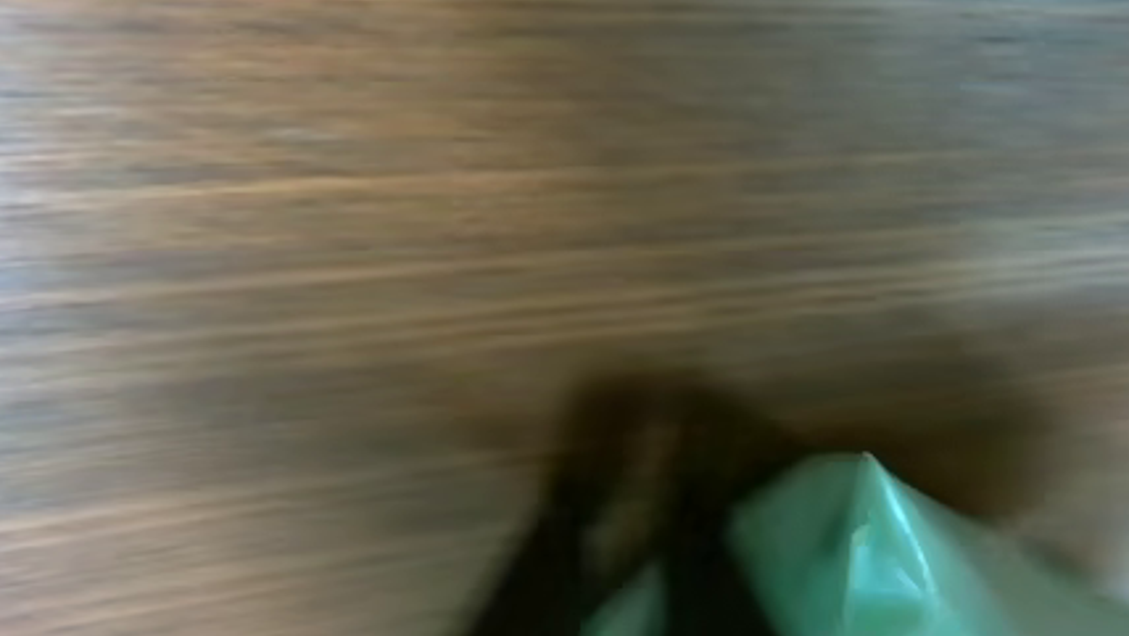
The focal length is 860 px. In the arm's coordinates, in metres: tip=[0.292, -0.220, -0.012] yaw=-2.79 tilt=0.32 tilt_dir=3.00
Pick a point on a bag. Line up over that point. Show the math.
Bag: pixel (819, 587)
Going straight down, the gripper lands at: (606, 494)
Error right in the image ≈ 0.018 m
Error up in the image ≈ 0.001 m
Image right, in the arm's axes = (cos(yaw), sin(yaw)) = (cos(-2.79), sin(-2.79)) = (-0.939, -0.344)
Image up, in the arm's axes = (-sin(yaw), cos(yaw)) = (0.344, -0.939)
Move = error right × image right + error up × image up = 0.018 × (-0.939, -0.344) + 0.001 × (0.344, -0.939) = (-0.017, -0.007) m
Goal = tip + move = (0.292, -0.220) + (-0.017, -0.007) = (0.275, -0.227) m
Distance to move = √((-0.017)² + (-0.007)²) = 0.018 m
Lined up already (within 0.02 m)? 0.018 < 0.02, so yes
